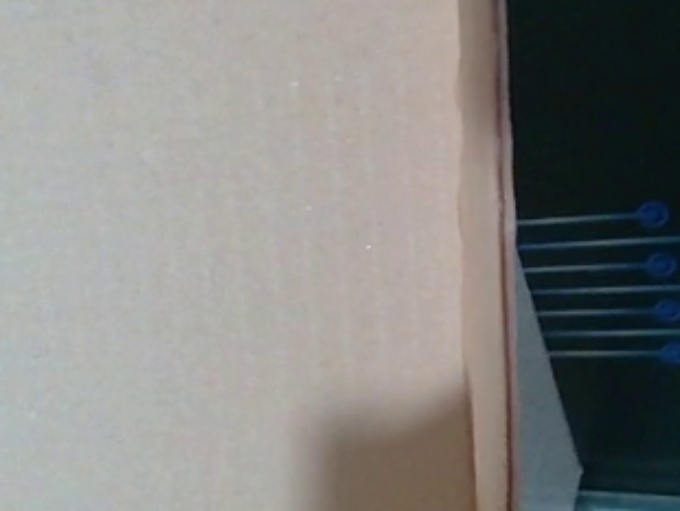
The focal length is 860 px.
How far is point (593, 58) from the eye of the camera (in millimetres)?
423

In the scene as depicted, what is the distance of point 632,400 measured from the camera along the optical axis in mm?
569

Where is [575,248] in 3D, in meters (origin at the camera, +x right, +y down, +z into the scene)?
(0.142, -0.004, 0.505)

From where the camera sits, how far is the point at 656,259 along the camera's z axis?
48.6cm

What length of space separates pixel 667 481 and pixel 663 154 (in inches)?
11.38

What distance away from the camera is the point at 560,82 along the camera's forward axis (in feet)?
1.437

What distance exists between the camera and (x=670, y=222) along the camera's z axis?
0.466m

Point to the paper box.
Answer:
(112,183)

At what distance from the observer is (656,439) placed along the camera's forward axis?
585 mm

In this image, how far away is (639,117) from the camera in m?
0.433

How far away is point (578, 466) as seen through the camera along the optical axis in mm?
628

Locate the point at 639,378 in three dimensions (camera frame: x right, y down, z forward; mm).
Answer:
(201, 83, 554)
